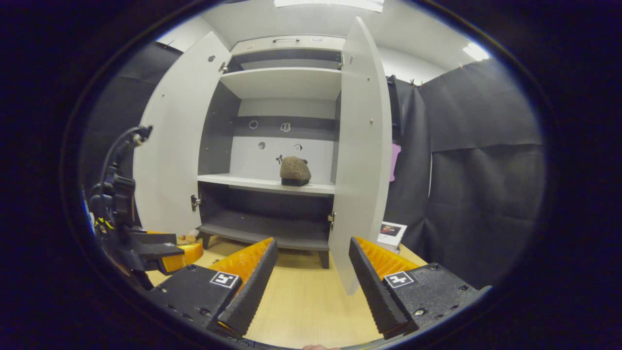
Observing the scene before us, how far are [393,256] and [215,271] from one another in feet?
0.413

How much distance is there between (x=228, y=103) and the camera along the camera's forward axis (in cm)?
55.2

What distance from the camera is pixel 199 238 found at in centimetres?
48.6

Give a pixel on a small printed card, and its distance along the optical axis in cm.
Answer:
(391, 233), 56.8 cm

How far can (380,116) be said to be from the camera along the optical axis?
170 mm

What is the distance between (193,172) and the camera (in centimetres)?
40.1

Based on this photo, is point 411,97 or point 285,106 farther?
point 411,97

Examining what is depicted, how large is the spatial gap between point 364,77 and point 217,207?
71.4 cm

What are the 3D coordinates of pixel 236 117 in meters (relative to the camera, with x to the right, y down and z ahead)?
(-0.386, -0.358, 0.670)

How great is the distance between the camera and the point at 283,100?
0.683 meters

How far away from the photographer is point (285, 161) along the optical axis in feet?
1.320

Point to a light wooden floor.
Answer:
[301, 301]

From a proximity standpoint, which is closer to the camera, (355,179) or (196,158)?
(355,179)

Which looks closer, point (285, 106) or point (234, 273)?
point (234, 273)

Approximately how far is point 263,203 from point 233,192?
0.543 feet

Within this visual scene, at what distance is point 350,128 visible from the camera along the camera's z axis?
31.0 cm

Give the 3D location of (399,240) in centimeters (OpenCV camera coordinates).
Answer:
(34.1, 27.2, 48.5)

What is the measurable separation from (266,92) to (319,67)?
0.966 feet

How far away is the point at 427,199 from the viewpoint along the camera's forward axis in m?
0.890
